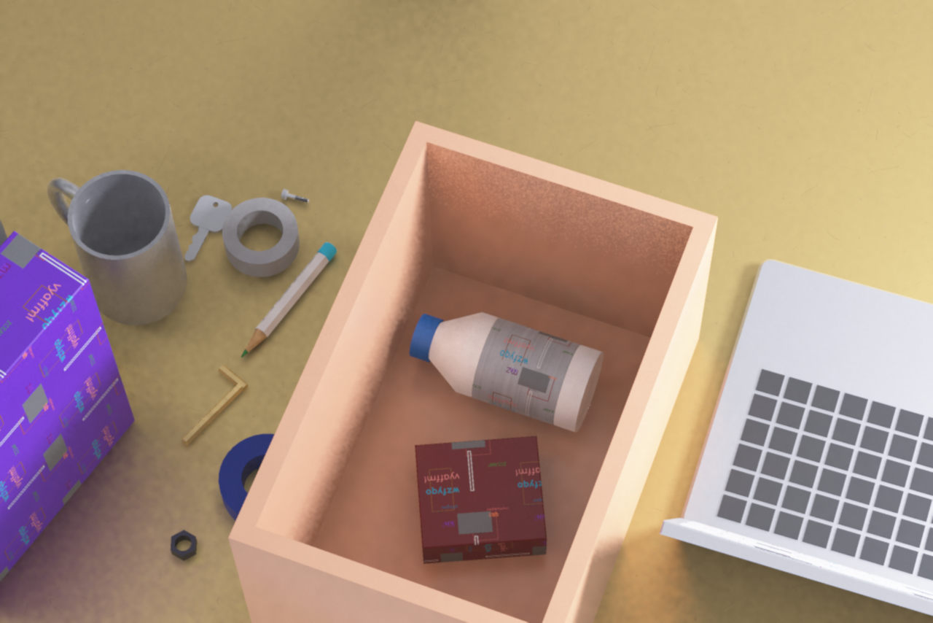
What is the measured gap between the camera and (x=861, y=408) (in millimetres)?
1620

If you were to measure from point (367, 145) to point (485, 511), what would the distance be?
305 mm

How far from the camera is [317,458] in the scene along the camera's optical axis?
4.993ft

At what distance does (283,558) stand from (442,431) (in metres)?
0.24

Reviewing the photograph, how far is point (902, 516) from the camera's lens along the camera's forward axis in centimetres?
158.6

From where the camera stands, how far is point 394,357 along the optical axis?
1.65 metres

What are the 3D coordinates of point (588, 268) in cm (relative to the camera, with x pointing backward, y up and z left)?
(-160.2, 2.8, -8.0)

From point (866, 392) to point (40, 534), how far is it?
553 millimetres

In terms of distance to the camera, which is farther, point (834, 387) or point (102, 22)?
point (102, 22)

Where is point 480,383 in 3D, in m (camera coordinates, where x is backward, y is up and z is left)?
(-1.597, -0.047, -0.009)

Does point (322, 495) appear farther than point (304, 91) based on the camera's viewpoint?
No

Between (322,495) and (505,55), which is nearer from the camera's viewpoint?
(322,495)

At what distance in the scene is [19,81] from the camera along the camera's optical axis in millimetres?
1760

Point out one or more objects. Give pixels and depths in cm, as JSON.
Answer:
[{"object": "pencil", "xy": [291, 295], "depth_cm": 166.7}, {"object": "bolt", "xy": [287, 195], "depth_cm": 170.9}]

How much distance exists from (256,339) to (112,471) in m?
0.13

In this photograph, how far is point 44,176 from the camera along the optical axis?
1724 millimetres

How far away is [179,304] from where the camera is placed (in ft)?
5.50

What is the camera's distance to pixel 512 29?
69.84 inches
